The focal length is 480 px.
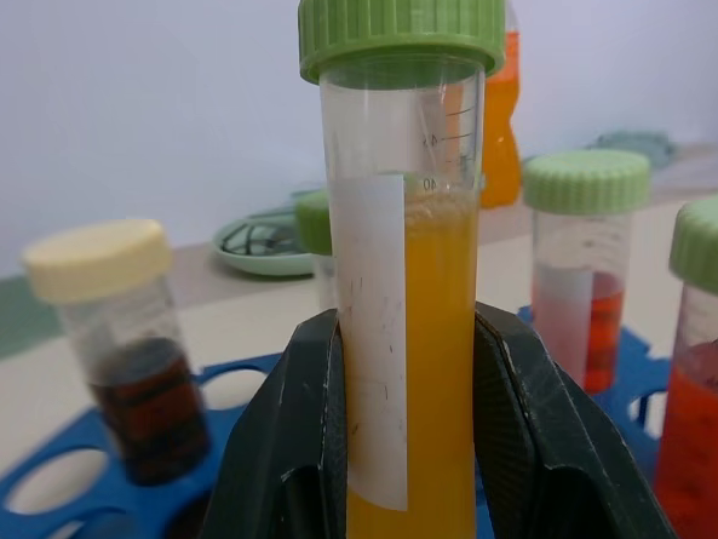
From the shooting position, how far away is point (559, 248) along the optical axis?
5.68 inches

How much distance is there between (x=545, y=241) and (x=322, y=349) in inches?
3.71

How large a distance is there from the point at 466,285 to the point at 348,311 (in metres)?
0.022

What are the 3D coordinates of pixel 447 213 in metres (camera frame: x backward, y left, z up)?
(-0.080, -0.015, 0.009)

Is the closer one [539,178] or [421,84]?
[421,84]

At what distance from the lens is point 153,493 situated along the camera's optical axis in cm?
14.4

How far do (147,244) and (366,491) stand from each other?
0.291 feet

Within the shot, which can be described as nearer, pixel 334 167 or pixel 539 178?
pixel 334 167

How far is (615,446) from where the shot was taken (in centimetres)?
6.1

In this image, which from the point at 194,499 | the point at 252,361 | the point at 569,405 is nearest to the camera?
the point at 569,405

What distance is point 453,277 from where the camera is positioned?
8.2 centimetres

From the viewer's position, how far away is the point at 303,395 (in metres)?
0.069

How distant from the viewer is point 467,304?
85 mm

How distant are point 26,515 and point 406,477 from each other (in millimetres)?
125

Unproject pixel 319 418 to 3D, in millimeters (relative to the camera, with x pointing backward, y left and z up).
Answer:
(-65, 5, -20)

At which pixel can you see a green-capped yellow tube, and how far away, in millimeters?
(413,351), 82 millimeters

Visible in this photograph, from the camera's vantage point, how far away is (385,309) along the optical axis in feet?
0.269

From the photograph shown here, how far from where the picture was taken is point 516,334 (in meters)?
0.079
